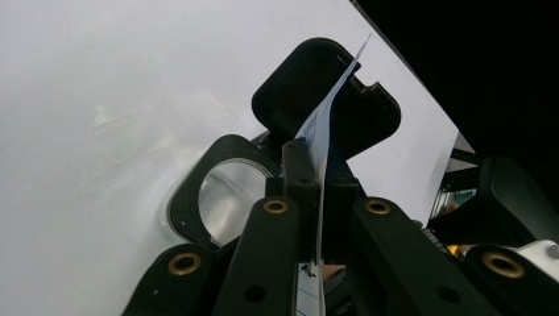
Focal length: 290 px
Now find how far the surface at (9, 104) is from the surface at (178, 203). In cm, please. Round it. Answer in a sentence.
The straight-line distance between the surface at (178, 203) and the surface at (9, 104) is 15cm.

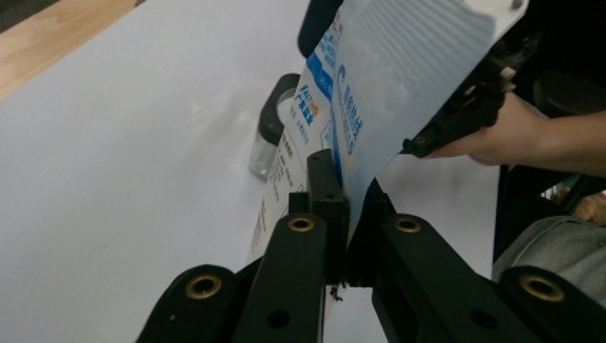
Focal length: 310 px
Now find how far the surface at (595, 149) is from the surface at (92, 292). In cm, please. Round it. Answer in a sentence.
The straight-line distance between the surface at (92, 292) and the surface at (595, 149) is 45cm.

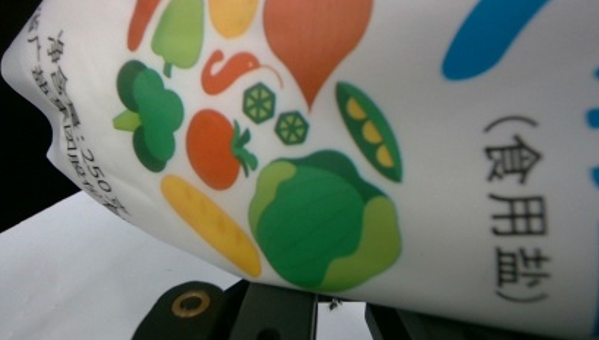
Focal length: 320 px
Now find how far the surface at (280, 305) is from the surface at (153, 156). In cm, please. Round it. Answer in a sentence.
The straight-line distance between the surface at (153, 156) and the surface at (280, 305) is 4cm.

